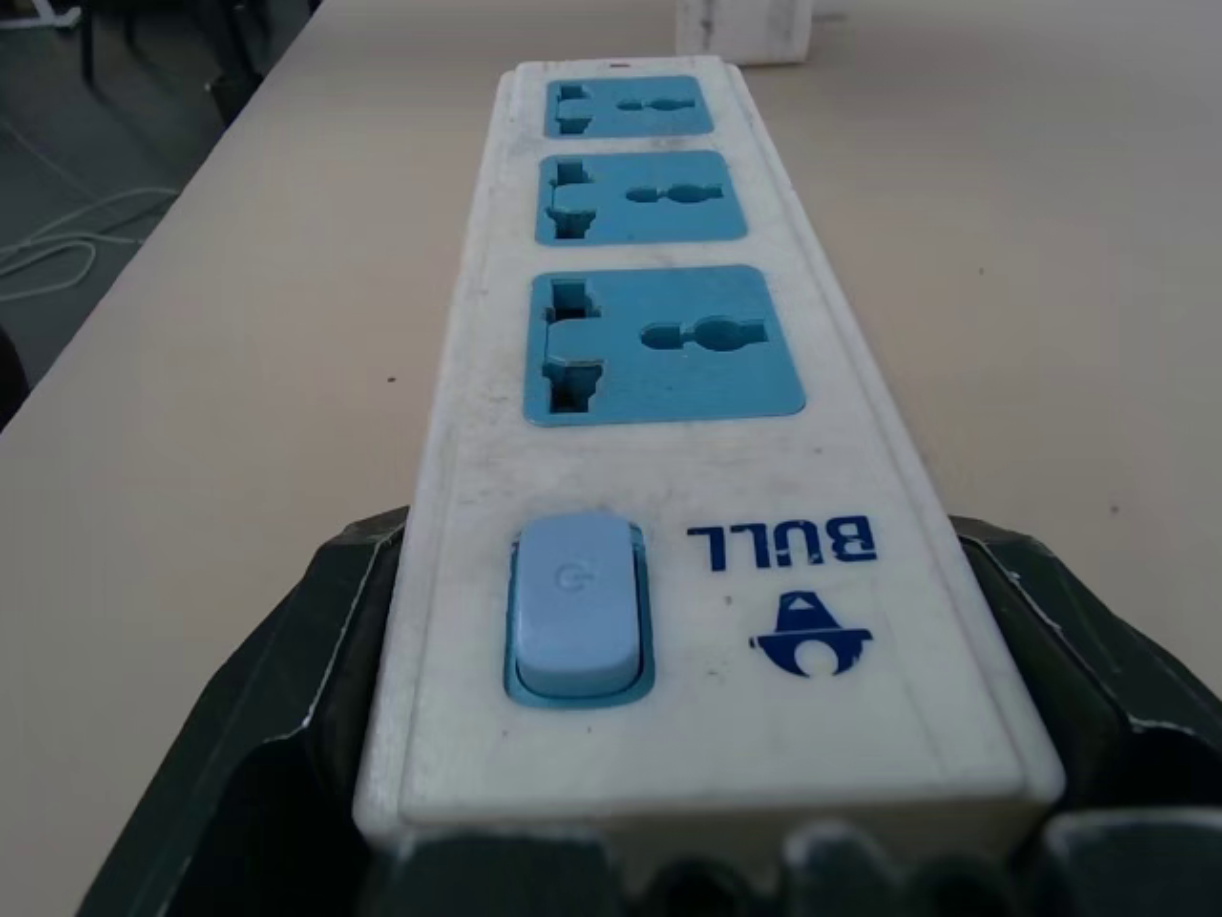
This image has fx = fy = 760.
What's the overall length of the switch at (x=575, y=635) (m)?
0.017 meters
